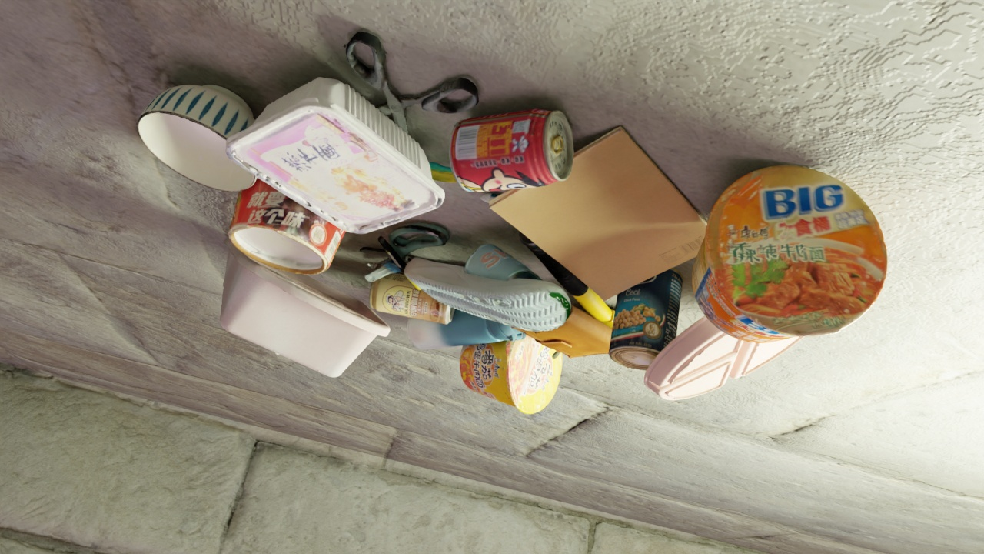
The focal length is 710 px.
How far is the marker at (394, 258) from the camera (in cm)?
91.1
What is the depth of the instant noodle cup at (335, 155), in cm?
66.2
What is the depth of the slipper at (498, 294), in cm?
84.4
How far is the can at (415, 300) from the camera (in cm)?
99.9
